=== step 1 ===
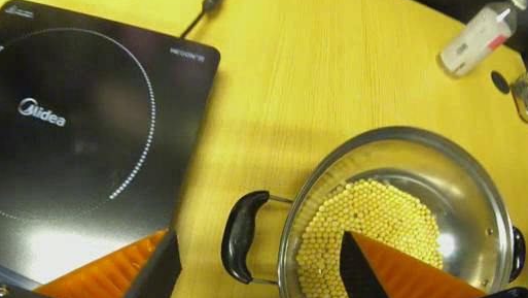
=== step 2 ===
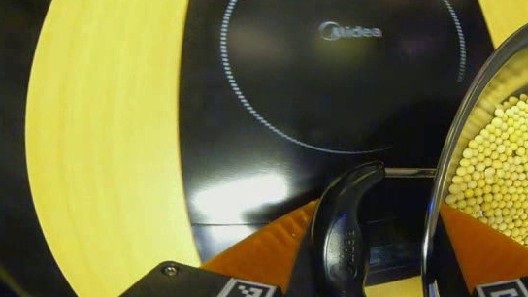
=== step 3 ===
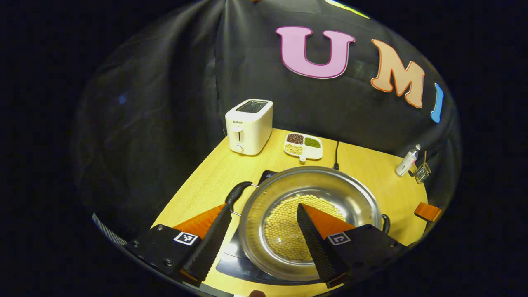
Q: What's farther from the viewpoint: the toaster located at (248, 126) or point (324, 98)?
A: point (324, 98)
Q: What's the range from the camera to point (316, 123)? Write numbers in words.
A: twenty-three inches
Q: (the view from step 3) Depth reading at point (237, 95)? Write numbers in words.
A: twenty-four inches
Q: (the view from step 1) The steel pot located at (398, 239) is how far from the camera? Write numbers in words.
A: thirteen inches
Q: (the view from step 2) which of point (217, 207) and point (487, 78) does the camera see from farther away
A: point (217, 207)
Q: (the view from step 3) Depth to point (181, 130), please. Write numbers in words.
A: twenty inches
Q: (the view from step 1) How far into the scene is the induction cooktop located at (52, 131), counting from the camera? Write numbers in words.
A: nine inches
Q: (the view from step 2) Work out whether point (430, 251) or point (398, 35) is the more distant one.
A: point (398, 35)
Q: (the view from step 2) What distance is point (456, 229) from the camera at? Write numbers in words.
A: four inches
